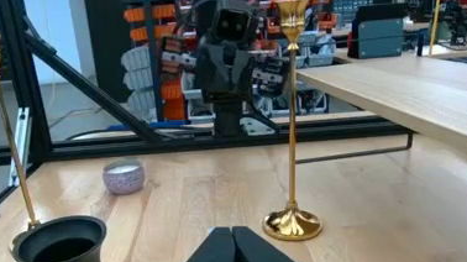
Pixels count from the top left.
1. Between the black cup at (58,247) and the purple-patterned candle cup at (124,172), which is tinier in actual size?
The black cup.
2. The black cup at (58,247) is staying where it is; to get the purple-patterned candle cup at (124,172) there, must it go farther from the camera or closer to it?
Closer.
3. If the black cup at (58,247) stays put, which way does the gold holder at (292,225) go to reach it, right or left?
Left.
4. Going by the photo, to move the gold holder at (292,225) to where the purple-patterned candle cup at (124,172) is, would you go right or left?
Left.
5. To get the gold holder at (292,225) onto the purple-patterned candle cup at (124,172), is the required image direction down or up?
Up.
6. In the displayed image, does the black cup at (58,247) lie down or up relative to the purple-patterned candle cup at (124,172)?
Down.
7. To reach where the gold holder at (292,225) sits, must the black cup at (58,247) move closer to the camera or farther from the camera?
Farther.
